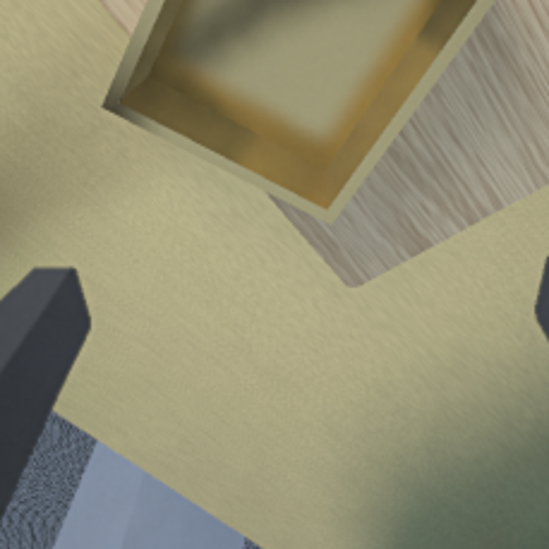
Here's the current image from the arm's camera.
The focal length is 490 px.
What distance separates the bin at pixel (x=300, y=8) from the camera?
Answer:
Around 27.4 centimeters.
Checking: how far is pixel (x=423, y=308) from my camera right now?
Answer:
Around 42.4 centimeters.
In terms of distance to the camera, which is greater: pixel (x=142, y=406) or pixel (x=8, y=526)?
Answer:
Pixel (x=8, y=526).
